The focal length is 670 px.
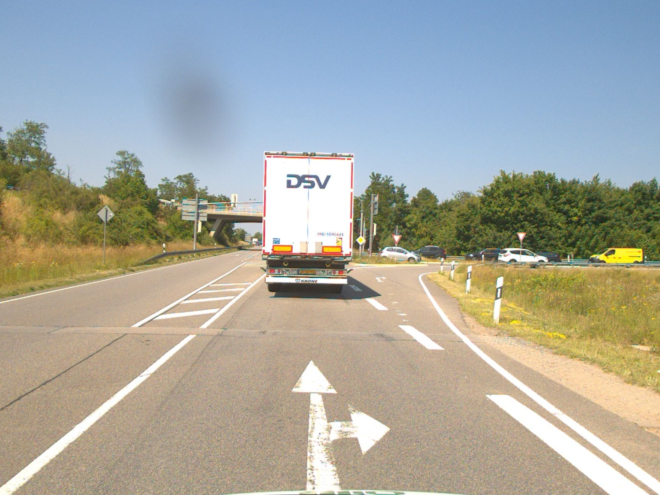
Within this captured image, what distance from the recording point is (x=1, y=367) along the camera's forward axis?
790cm

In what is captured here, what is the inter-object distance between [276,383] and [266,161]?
11.9 meters

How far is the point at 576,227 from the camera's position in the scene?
255 ft

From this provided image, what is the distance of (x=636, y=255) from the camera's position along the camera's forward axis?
69724 mm

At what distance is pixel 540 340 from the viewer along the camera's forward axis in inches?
440

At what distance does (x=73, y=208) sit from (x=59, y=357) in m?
53.9

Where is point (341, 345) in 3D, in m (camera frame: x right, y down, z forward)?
(0.17, 1.44, 10.30)

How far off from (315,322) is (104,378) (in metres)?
6.28

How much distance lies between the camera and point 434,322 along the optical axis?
13.7 meters

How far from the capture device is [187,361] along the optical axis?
849 centimetres

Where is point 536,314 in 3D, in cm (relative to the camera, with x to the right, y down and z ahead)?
(506, 158, 1649)

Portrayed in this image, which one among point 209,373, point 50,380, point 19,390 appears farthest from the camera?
point 209,373

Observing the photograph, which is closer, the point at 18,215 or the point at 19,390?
the point at 19,390

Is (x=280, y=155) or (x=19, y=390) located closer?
(x=19, y=390)

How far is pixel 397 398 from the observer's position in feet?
22.1

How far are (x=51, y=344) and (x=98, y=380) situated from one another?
2.94 metres

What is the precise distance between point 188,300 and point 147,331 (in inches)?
239

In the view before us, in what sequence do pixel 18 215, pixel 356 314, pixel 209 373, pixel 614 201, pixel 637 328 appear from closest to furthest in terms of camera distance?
pixel 209 373 < pixel 637 328 < pixel 356 314 < pixel 18 215 < pixel 614 201

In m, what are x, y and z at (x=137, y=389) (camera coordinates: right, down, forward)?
(-1.99, 1.40, 6.85)

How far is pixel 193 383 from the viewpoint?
281 inches

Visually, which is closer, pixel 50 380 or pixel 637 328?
pixel 50 380

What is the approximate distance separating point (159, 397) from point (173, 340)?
3.88m

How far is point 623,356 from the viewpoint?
9632mm
